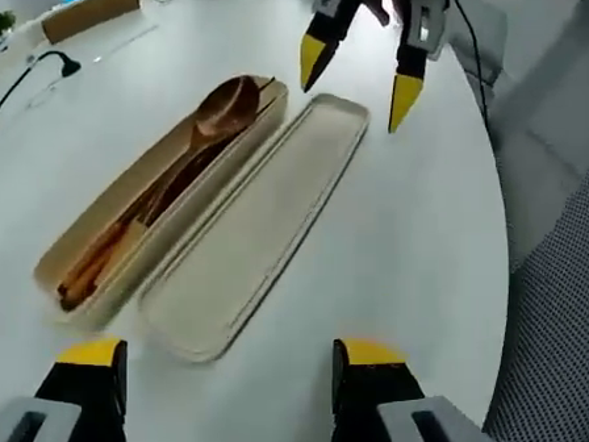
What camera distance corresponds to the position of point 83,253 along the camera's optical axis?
13.0cm

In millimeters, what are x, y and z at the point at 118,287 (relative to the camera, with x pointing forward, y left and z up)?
(128, 95, -38)

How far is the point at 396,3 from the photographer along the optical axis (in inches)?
5.99

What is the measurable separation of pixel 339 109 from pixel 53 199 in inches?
10.52

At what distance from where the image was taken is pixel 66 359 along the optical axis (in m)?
0.060

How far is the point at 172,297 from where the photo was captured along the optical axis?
13.7 cm

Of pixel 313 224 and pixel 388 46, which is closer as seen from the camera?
pixel 313 224

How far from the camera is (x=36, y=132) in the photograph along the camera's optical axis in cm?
21.2

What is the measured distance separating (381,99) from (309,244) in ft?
0.631

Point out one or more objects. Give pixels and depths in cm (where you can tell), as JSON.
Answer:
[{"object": "empty lid", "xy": [257, 225], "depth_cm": 16.8}, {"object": "grey mesh chair", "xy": [579, 291]}, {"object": "brown wooden spoon", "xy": [228, 107], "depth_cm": 17.1}]

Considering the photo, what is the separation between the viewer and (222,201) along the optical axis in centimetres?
17.5

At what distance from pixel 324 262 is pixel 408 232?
0.210 feet

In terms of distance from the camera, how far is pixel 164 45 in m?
0.333

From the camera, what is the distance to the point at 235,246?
159 mm

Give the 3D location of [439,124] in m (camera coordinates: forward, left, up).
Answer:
(0.253, -0.159, 0.098)

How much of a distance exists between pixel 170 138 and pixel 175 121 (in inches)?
2.38

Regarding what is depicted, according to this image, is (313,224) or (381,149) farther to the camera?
(381,149)

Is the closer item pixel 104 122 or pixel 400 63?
pixel 400 63
